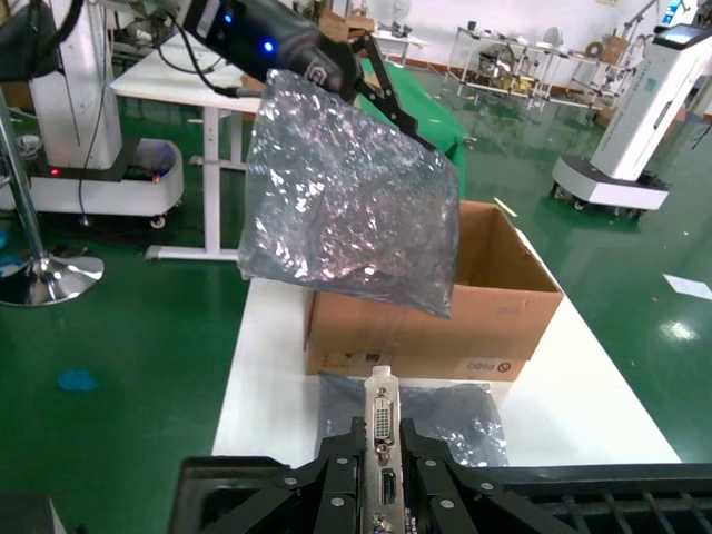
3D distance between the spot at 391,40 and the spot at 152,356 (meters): 4.03
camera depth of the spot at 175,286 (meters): 1.72
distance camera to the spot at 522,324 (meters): 0.56
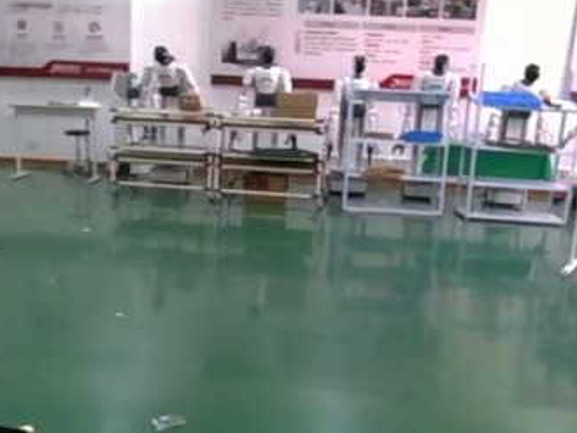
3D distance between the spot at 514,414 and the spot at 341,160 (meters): 4.80
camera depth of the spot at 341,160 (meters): 7.26
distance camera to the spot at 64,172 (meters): 7.99
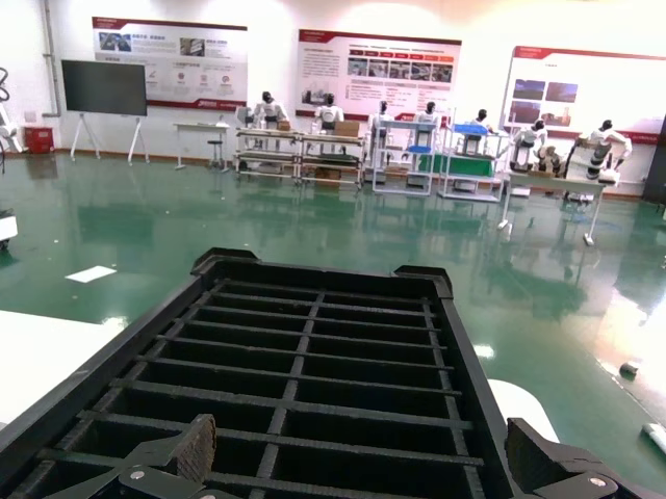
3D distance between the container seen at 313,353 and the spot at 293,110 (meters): 7.68
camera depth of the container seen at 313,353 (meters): 0.42
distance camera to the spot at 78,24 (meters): 7.46
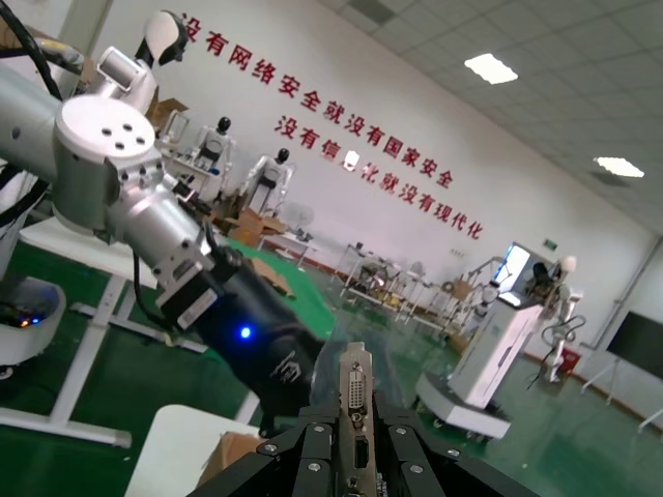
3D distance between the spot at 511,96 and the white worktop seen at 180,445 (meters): 6.91
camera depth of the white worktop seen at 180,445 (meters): 0.72
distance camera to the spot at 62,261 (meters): 2.88
